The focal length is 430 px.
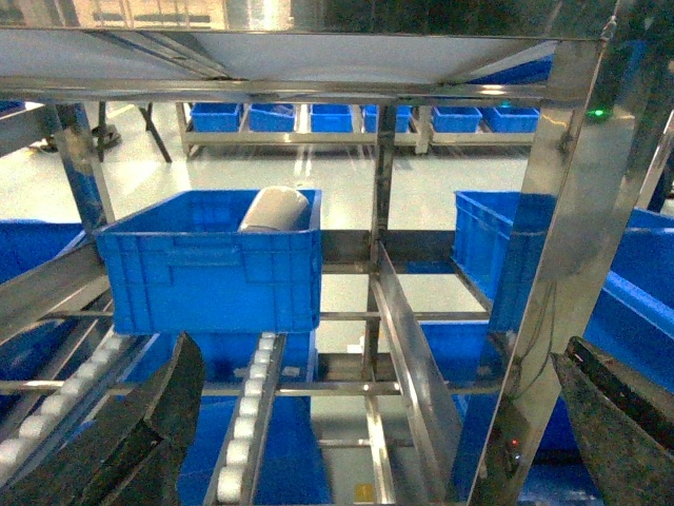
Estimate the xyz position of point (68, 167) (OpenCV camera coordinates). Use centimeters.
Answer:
(-60.9, -21.0, 92.9)

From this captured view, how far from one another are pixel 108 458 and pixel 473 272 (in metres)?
0.90

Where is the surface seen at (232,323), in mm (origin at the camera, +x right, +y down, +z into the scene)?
(-173, 93, 650)

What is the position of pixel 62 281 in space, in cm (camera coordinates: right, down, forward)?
(-58.2, 4.1, 86.9)

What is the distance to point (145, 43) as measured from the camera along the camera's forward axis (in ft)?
0.73

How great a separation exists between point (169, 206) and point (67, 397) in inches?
18.45

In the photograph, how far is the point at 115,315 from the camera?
637mm

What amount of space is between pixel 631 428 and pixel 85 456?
0.10m

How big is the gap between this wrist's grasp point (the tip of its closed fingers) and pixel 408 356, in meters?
0.55

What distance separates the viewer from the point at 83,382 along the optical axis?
547 millimetres

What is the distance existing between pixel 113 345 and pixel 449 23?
0.65 meters

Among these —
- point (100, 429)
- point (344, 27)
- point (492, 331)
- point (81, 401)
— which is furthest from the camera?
point (81, 401)

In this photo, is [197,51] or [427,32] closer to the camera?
[427,32]

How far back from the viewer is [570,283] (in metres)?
0.21

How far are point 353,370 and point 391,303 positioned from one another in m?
0.57

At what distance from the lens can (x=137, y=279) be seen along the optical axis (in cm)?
61.9

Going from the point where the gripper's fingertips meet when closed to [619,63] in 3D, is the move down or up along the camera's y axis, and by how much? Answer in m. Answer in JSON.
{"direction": "up", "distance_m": 0.101}

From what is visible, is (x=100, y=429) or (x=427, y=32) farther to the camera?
(x=427, y=32)

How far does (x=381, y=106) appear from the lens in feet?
2.89

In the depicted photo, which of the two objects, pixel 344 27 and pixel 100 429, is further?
pixel 344 27

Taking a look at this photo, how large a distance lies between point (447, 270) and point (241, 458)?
29.97 inches

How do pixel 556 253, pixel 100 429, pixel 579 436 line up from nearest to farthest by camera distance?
pixel 100 429 → pixel 579 436 → pixel 556 253

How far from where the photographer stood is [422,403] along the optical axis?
539 mm

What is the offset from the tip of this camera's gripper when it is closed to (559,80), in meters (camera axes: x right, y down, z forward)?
(0.087, -0.104, 0.087)

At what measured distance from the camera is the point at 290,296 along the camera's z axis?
642 millimetres

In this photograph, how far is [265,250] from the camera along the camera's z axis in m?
0.61

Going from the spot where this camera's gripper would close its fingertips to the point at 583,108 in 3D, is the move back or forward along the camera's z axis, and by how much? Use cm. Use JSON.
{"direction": "forward", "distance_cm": 7.5}
